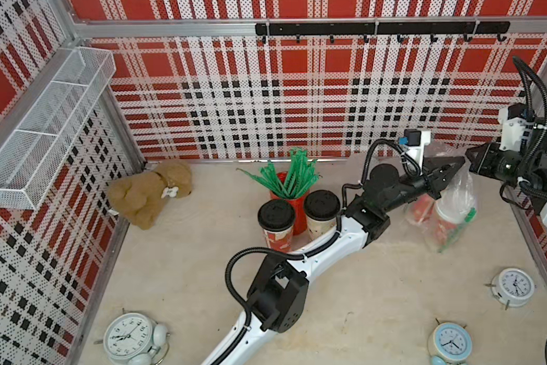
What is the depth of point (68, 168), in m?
0.923
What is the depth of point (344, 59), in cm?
100.8
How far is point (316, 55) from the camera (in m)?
0.995
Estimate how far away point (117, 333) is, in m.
0.844
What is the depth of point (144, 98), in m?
1.086
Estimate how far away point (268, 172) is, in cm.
93.8
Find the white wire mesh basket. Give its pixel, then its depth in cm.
(26, 167), 70.8 cm
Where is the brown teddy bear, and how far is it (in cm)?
(140, 197), 99.3 cm
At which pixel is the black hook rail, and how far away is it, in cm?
(323, 28), 89.6 cm
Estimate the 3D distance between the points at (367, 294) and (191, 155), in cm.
72.2
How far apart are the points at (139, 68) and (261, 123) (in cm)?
36.0
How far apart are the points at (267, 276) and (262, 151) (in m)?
0.670
